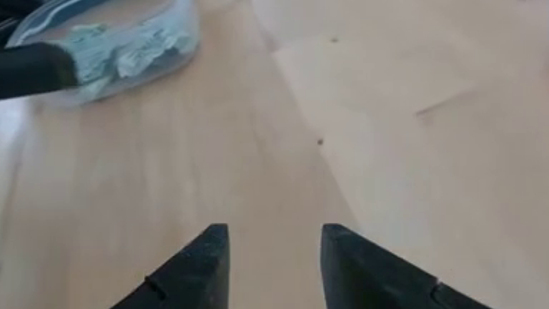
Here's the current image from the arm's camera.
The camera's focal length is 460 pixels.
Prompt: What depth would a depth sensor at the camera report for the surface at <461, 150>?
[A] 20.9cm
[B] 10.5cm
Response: [A]

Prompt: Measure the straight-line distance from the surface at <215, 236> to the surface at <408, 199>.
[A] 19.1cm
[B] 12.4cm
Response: [B]

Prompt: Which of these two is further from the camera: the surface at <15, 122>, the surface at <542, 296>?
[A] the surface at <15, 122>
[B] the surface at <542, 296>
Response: [A]

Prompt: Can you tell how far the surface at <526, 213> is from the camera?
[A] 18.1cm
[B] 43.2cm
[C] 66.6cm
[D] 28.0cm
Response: [A]

